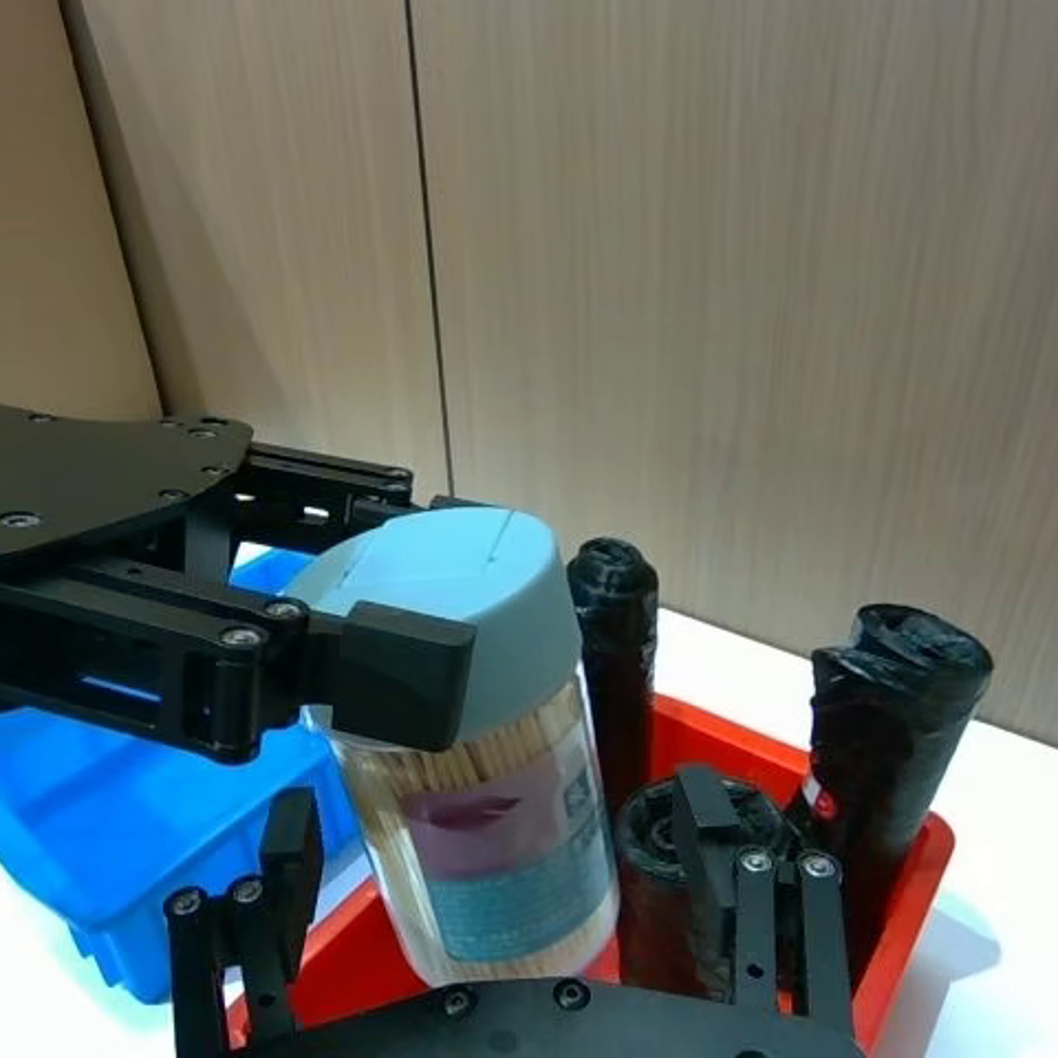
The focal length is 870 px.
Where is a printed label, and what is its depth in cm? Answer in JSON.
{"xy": [512, 849], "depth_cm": 14.3}
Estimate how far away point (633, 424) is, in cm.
55.6
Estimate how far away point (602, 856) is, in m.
0.161
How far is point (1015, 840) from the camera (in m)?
0.419
